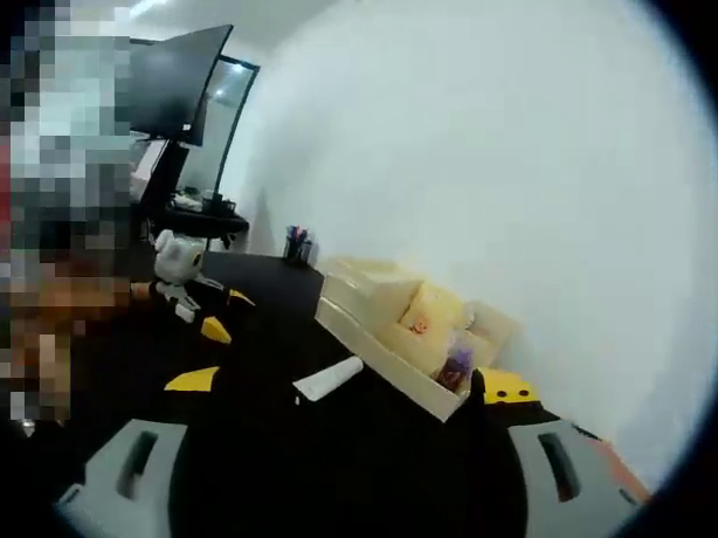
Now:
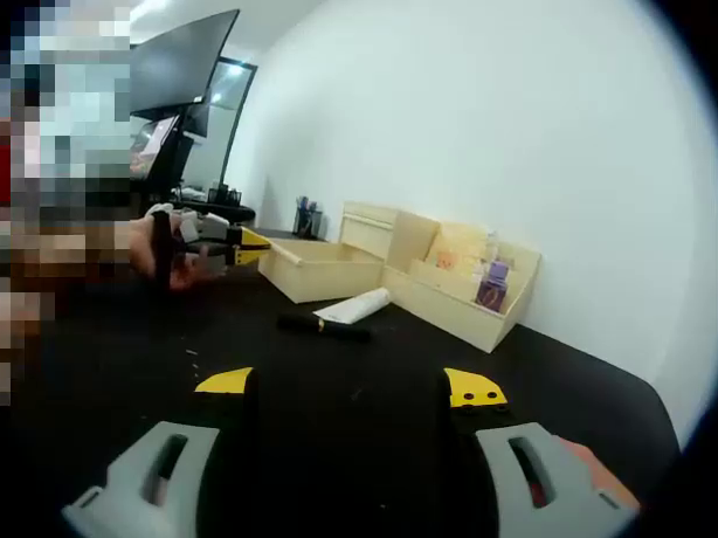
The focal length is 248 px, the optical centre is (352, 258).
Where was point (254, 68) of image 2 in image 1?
[256, 68]
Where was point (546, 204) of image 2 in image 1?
[530, 273]
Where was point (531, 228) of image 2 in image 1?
[511, 295]
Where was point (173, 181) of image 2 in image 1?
[167, 195]
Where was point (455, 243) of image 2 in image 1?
[432, 308]
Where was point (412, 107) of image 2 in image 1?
[408, 144]
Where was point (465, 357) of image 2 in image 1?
[419, 429]
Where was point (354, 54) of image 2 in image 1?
[355, 72]
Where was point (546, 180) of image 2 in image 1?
[535, 249]
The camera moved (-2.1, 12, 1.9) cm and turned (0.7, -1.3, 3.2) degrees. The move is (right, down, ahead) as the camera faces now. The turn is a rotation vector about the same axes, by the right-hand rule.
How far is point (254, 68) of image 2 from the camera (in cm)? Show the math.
Same point in image 1: (256, 68)
Lens distortion: too large to triangulate
Depth ≈ 193.0 cm
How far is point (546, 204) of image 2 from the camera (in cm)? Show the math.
Same point in image 1: (530, 273)
Lens distortion: too large to triangulate
Depth ≈ 36.2 cm
